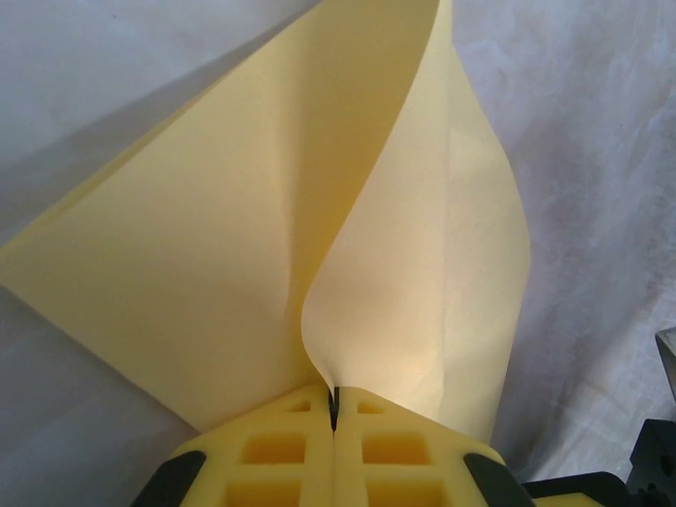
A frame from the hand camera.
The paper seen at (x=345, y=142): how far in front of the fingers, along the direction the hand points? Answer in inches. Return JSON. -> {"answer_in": 0.6}
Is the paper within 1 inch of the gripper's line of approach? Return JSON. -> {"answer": false}
